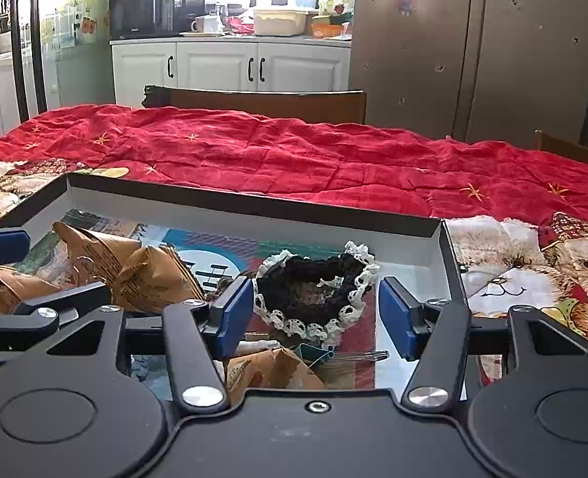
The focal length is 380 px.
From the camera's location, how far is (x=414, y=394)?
0.197 ft

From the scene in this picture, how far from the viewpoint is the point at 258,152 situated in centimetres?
42.8

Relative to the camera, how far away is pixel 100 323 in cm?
8.1

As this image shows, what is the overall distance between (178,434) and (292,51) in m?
1.767

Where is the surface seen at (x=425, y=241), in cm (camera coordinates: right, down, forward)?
(9.2, 0.3, 26.1)

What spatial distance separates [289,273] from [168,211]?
0.407ft

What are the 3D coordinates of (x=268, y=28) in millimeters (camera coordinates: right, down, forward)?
(-135, -992, 1631)

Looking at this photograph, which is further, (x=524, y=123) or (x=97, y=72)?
(x=97, y=72)

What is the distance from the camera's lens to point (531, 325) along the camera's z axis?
0.078 meters

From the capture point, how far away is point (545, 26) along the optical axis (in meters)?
0.951

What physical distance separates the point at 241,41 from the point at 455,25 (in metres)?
0.995

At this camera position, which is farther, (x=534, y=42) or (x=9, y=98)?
(x=9, y=98)

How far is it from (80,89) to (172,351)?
2.268m

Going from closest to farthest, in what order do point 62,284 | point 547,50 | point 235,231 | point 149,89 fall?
1. point 62,284
2. point 235,231
3. point 149,89
4. point 547,50

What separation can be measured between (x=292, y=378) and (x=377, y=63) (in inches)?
50.15

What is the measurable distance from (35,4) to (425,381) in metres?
2.069

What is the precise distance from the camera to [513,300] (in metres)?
0.237

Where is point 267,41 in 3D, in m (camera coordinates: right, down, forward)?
(-0.133, -0.896, 1.592)

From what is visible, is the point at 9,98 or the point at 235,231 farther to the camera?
the point at 9,98

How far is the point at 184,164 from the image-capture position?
0.414 metres

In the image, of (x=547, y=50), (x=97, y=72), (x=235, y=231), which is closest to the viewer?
(x=235, y=231)

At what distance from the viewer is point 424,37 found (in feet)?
3.638

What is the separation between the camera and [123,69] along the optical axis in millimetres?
1850
